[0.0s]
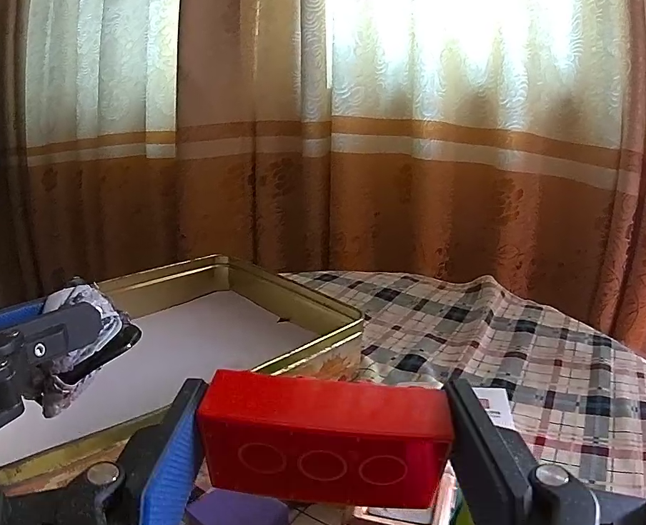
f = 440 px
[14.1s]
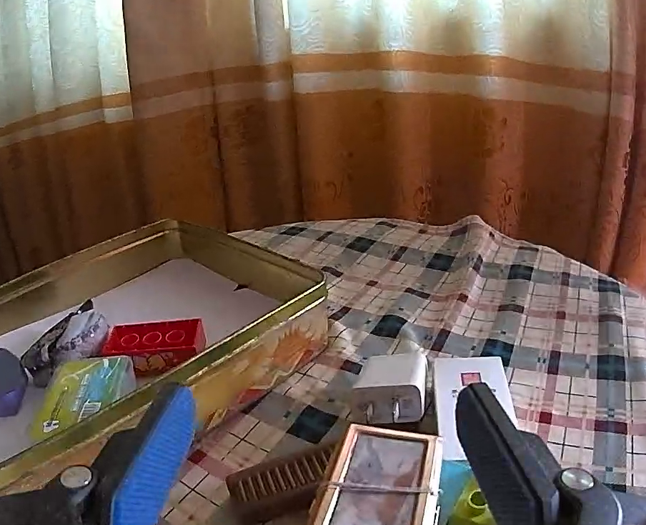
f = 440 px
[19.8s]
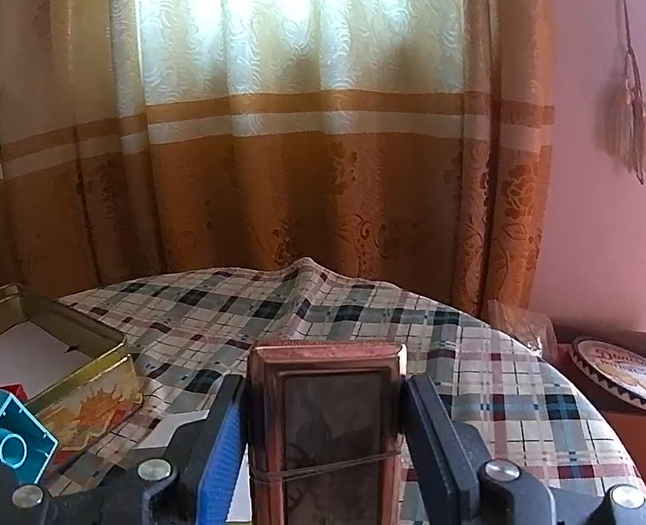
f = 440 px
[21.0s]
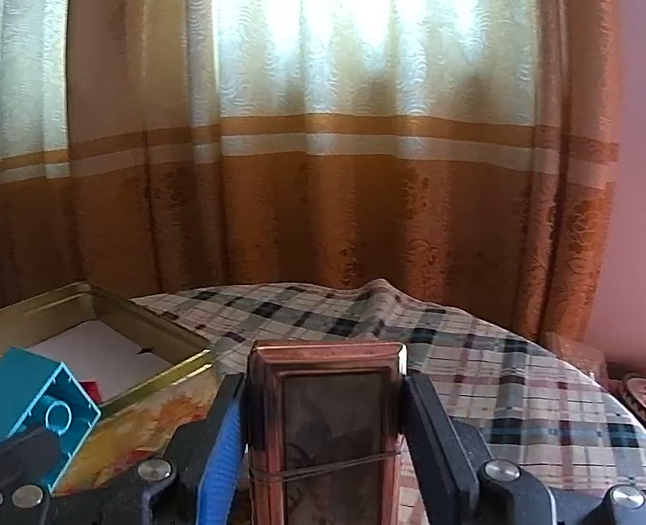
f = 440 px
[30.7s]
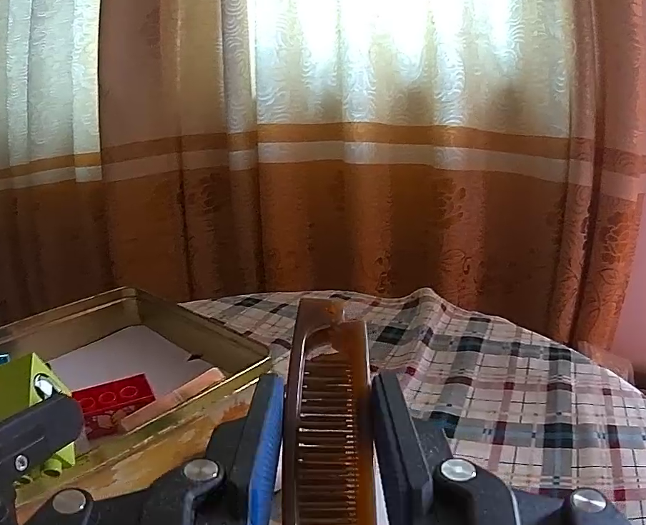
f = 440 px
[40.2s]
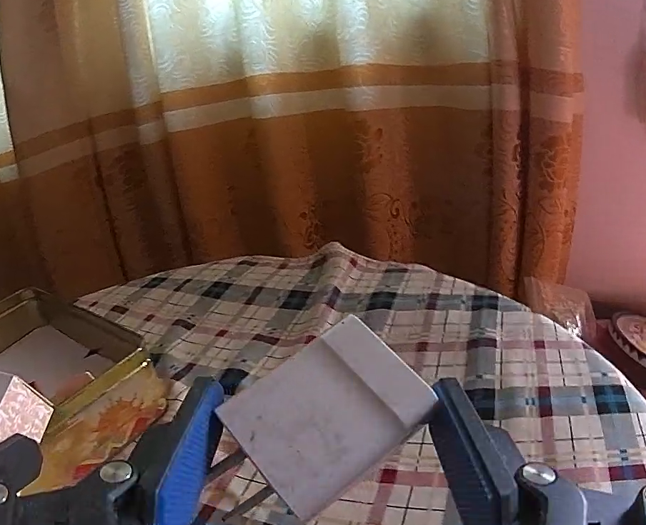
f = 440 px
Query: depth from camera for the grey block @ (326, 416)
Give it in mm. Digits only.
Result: 103
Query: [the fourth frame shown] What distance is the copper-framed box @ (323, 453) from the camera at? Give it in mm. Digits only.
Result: 107
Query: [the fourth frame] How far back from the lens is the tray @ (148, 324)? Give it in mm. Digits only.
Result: 331
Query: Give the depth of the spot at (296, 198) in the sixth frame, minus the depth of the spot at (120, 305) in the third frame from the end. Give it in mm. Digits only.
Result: 310
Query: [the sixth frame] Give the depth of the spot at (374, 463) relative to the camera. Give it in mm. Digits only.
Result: 97
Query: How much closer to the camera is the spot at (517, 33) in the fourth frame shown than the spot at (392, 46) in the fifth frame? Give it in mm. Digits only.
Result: 118
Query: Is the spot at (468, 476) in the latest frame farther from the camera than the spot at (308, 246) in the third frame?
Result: No.
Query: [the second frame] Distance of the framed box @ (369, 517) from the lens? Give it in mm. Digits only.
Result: 128
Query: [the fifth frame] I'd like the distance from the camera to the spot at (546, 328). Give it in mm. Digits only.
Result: 608
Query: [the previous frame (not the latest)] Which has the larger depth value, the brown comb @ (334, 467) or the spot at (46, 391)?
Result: spot at (46, 391)
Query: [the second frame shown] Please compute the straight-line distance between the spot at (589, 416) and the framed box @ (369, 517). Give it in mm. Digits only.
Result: 156
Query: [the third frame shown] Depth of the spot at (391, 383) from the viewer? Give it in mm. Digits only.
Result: 110
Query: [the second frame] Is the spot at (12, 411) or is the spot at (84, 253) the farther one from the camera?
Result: spot at (84, 253)
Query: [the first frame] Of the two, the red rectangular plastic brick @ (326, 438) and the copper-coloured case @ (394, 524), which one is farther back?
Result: copper-coloured case
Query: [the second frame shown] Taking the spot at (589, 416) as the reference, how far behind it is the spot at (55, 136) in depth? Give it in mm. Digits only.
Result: 765
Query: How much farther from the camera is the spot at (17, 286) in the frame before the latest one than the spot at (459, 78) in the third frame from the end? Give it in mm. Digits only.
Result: 487
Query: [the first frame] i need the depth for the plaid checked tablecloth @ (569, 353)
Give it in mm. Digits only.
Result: 344
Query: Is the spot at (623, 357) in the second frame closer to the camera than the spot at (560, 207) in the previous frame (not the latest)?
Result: Yes.
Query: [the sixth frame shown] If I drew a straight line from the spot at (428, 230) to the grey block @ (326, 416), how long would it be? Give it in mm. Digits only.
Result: 593
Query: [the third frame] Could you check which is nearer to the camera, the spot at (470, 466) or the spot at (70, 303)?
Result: spot at (470, 466)
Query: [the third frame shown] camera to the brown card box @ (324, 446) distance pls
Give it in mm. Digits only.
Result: 107
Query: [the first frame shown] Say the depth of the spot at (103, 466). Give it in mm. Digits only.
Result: 74
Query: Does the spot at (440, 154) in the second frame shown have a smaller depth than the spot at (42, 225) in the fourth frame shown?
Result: Yes.
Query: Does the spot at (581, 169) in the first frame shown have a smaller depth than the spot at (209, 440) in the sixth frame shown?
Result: No.
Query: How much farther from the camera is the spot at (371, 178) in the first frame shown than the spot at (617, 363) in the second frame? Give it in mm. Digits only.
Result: 533
